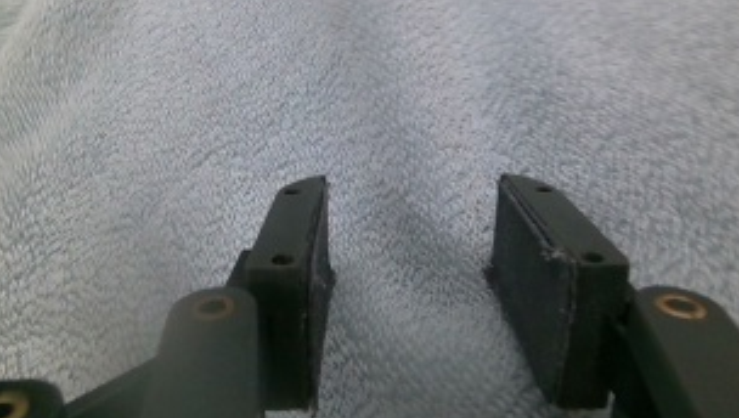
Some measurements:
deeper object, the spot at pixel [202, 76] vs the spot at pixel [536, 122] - the spot at pixel [202, 76]
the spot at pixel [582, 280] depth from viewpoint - 0.073 m
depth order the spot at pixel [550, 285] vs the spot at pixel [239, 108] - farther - the spot at pixel [239, 108]
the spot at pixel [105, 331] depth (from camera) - 0.136 m
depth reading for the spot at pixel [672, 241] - 0.121 m
